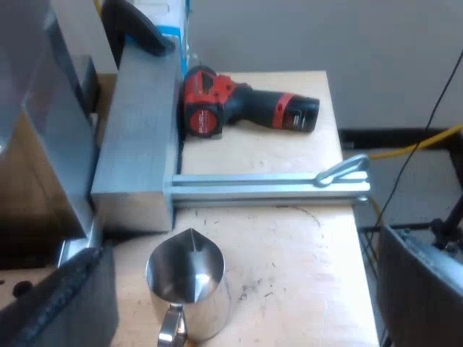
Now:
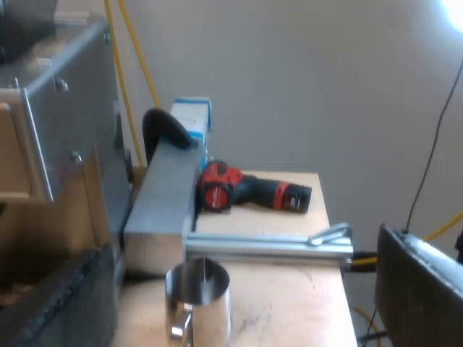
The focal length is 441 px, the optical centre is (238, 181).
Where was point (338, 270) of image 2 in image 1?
[350, 211]
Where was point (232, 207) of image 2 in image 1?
[223, 129]
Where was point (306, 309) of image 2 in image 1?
[314, 266]
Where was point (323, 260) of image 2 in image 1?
[333, 200]
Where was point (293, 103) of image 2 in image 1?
out of view
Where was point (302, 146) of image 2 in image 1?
[303, 11]
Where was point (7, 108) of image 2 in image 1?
out of view
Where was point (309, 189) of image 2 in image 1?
[317, 101]
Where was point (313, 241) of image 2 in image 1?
[322, 180]
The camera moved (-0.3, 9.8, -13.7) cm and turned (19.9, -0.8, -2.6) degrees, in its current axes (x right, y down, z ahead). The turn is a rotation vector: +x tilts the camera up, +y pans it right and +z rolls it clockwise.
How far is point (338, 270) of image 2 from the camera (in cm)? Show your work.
Match in image 1: (350, 211)
Lens distortion: small
Corrected for the turn = (350, 211) rotated by (-19.9, 0.8, 2.6) degrees = (362, 382)
Shift in y = 382 - 270 = 112 px
Pixels from centre = 382 - 181 = 201 px
Depth = (focal length * move down - pixels from centre * move ahead) / shift = (441 * 9.8 - 201 * (-13.7)) / 112 = (4321.8 - (-2753.7)) / 112 = 7075.5 / 112 = 63.2 cm
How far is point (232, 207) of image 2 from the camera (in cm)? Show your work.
Match in image 1: (223, 129)
Lens distortion: small
Corrected for the turn = (223, 129) rotated by (-19.9, 0.8, 2.6) degrees = (228, 284)
Shift in y = 284 - 207 = 77 px
Pixels from centre = 284 - 181 = 103 px
Depth = (focal length * move down - pixels from centre * move ahead) / shift = (441 * 9.8 - 103 * (-13.7)) / 77 = (4321.8 - (-1411.1)) / 77 = 5732.9 / 77 = 74.5 cm
